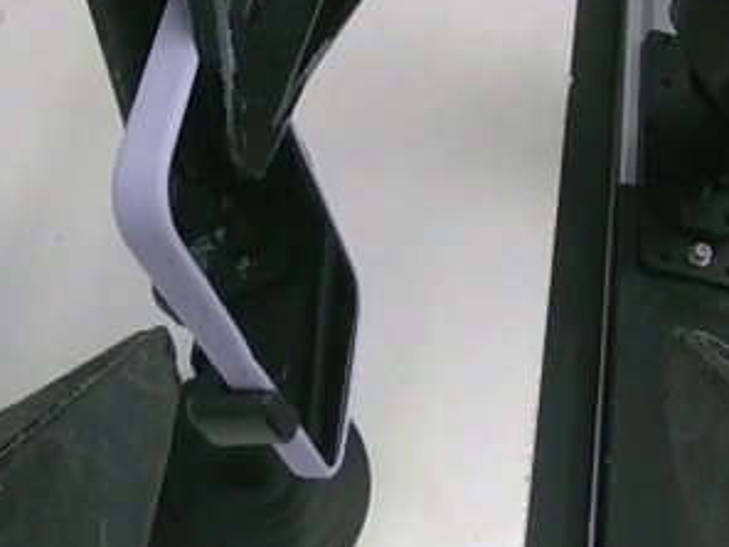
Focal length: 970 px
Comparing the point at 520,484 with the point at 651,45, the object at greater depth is the point at 651,45.
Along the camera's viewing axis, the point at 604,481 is 482 mm out.
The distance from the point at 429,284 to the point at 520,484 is 118 mm.
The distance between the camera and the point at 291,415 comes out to 267 mm.
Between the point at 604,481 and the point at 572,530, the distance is 31 mm.
